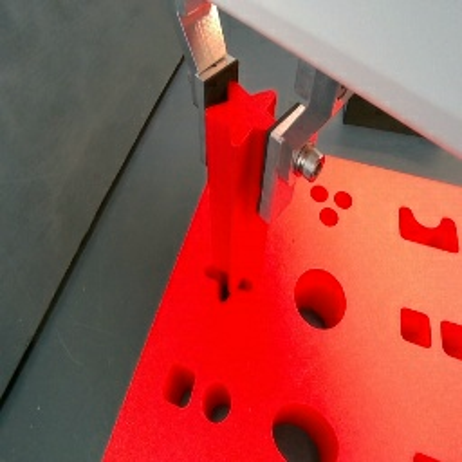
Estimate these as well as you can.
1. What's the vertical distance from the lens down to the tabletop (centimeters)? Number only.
23.4
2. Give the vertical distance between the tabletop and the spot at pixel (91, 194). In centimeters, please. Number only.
1.5
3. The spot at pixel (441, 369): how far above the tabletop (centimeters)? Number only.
5.0
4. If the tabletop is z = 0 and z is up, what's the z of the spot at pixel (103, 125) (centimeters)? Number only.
3.4
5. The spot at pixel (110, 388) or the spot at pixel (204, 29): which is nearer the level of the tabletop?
spot at pixel (110, 388)
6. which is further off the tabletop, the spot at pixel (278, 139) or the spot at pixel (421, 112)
spot at pixel (421, 112)
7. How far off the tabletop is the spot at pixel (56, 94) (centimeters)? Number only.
7.1
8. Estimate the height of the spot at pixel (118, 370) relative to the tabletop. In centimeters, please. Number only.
0.0
